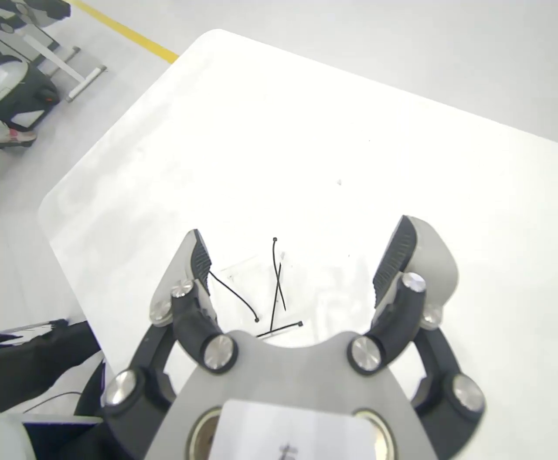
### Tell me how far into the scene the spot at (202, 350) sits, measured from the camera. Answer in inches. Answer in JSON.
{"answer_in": 2.4}

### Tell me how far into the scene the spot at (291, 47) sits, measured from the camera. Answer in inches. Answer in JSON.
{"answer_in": 56.2}

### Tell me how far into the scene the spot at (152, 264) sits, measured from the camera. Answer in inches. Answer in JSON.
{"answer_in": 12.4}

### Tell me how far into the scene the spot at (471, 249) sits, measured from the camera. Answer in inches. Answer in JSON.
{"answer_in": 9.0}

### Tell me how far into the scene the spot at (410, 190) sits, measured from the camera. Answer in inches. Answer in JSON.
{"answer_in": 10.5}

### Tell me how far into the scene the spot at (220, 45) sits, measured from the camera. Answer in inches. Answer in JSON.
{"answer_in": 18.6}

